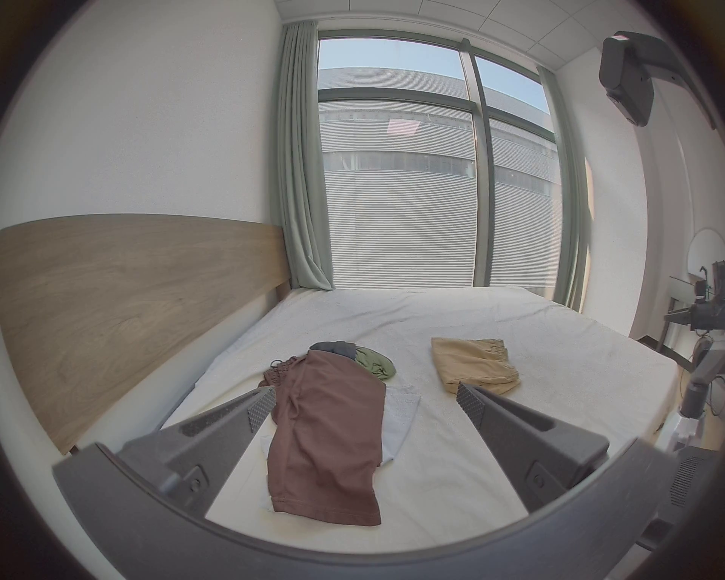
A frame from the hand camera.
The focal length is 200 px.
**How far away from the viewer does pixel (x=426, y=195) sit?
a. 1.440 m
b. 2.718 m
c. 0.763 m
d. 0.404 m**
a

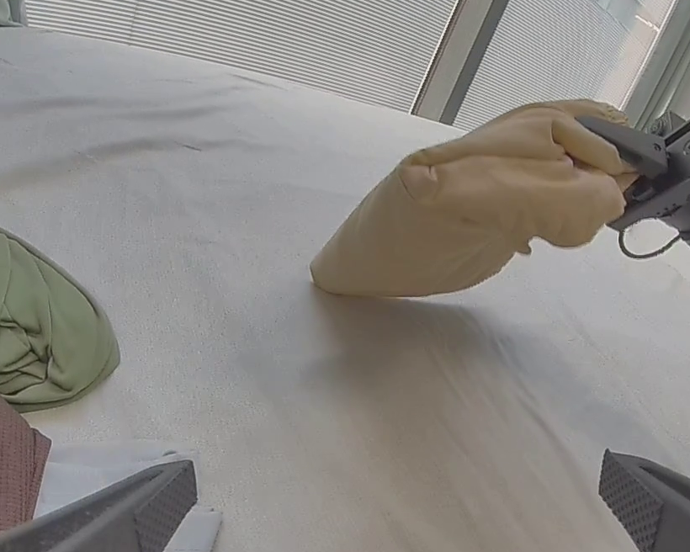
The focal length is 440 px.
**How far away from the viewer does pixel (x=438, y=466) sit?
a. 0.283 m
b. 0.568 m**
a

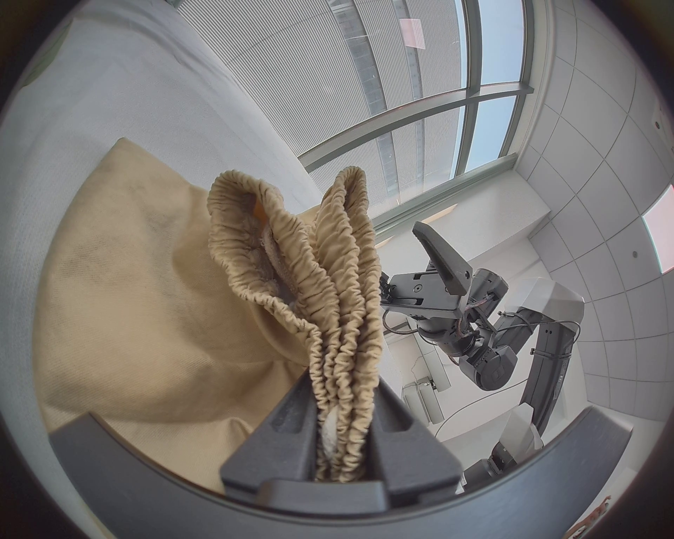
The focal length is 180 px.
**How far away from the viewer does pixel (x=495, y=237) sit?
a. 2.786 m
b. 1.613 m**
b

